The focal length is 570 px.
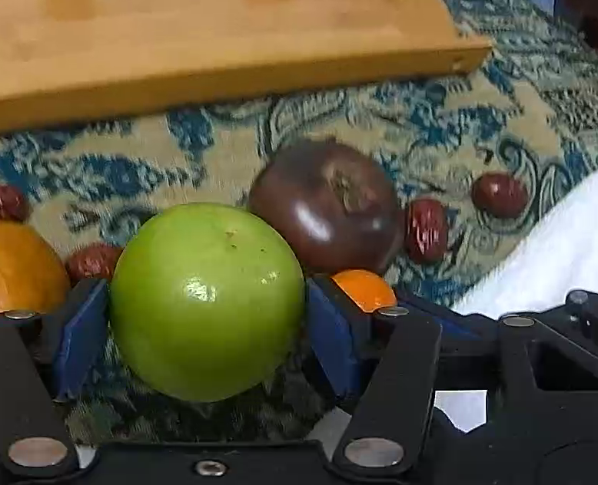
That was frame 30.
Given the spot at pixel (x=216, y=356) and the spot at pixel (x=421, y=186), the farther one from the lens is the spot at pixel (x=421, y=186).
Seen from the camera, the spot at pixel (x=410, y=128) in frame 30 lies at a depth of 0.32m.
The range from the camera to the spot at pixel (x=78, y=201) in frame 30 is 0.24m.
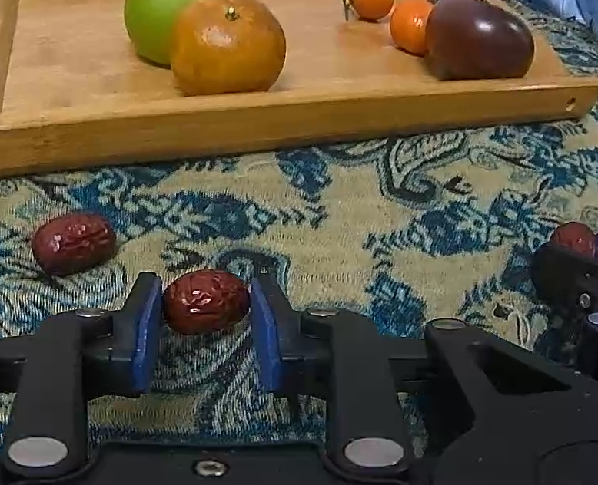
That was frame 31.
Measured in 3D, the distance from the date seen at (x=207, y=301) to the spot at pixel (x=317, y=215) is 0.08m.
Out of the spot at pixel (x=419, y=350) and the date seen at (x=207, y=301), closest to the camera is the spot at pixel (x=419, y=350).
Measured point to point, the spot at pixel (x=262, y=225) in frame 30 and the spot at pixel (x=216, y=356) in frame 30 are 0.04m apart.
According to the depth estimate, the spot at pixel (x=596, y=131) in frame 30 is 0.38m from the camera.
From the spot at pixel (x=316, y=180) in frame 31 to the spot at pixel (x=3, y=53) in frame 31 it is 0.19m.
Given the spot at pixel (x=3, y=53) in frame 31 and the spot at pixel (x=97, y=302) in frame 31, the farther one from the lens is the spot at pixel (x=3, y=53) in frame 31.
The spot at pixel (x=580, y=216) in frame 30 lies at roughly 0.28m from the camera.
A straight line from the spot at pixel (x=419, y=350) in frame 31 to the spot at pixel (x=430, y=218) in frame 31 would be 0.14m long.
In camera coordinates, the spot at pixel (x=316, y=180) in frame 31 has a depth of 0.25m.
